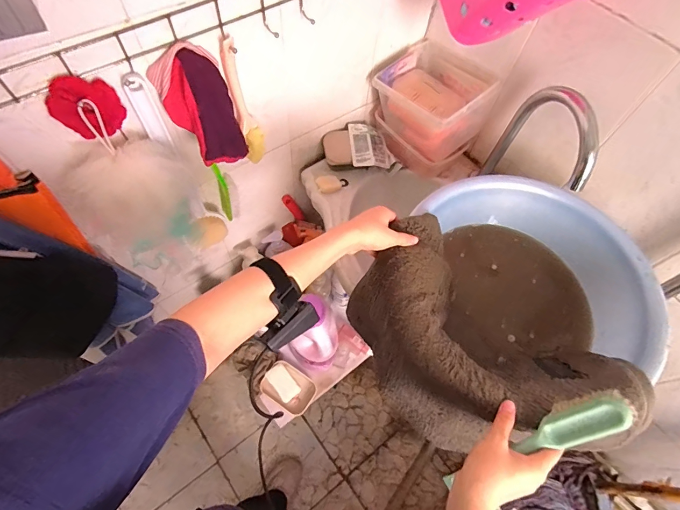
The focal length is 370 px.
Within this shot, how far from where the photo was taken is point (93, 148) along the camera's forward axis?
470 millimetres

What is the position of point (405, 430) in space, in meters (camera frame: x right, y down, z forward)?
(0.223, 0.600, 1.266)

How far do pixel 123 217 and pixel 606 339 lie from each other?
71.6cm

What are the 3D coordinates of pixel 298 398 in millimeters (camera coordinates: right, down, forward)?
(-104, 357, 923)

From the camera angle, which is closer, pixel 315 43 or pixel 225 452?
pixel 315 43

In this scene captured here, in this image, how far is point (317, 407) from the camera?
1.257m

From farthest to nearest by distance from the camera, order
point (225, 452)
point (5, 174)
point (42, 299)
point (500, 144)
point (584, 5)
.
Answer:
point (225, 452) > point (500, 144) > point (42, 299) > point (584, 5) > point (5, 174)

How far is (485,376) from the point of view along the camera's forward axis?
0.454 metres

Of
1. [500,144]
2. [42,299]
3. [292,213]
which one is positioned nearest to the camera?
[42,299]

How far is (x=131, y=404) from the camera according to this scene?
247 mm

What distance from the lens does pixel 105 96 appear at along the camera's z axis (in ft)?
1.440

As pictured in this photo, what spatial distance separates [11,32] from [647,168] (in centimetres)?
79.3

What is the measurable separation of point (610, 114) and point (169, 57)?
627 millimetres

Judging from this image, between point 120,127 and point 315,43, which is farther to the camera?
point 315,43

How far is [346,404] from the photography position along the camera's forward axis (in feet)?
4.217

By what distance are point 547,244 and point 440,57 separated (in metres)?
0.422

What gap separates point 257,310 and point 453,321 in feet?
1.152

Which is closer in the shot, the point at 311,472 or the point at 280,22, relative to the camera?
the point at 280,22

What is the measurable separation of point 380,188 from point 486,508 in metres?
0.578

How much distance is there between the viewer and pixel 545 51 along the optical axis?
23.27 inches

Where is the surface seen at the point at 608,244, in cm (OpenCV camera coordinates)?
(42.4, -1.7, 58.6)

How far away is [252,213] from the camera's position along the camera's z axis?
31.89 inches

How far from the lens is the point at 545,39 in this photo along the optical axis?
1.904ft
